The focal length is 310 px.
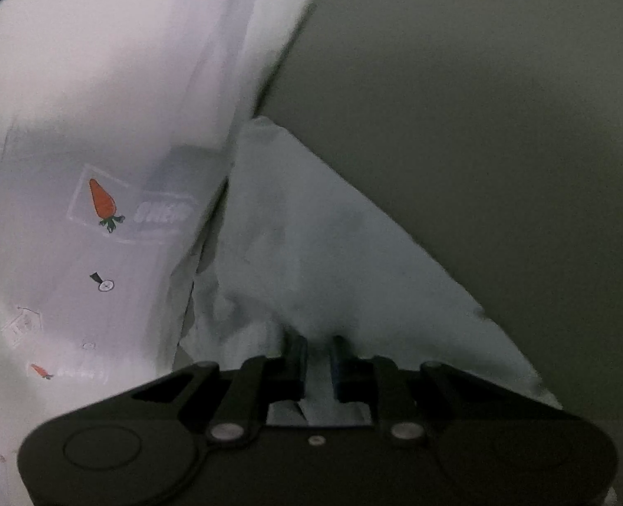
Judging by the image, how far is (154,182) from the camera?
30.0 cm

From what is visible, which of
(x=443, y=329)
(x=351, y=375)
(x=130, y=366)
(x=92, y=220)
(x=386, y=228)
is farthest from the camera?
(x=130, y=366)

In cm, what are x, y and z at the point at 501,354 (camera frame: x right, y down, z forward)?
(7.7, 4.0, 10.1)

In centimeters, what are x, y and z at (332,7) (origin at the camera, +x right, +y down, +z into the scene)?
(2.0, -26.2, 24.4)

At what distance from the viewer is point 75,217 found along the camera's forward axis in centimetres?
27.6

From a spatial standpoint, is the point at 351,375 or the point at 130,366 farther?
the point at 130,366

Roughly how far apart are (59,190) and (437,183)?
360mm

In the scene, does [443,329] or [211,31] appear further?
[211,31]

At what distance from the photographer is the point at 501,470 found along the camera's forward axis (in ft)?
0.115

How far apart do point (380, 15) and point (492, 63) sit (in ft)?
0.435

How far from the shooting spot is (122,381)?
0.500 metres

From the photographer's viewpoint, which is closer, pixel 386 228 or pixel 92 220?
pixel 386 228

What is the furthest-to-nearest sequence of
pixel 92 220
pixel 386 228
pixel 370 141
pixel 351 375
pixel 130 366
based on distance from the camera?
pixel 130 366, pixel 92 220, pixel 370 141, pixel 386 228, pixel 351 375

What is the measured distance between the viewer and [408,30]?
173 millimetres

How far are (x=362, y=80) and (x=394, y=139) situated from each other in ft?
0.235

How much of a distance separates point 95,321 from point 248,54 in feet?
1.412

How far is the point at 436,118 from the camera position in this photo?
15.3cm

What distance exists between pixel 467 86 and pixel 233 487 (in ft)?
0.633

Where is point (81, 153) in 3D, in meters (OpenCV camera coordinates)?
(-0.239, -0.105, 0.237)

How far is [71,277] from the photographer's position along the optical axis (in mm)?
319

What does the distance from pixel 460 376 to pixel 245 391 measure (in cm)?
6.0

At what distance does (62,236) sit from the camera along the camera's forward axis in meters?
0.280

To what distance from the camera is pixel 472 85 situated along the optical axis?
13.3 cm
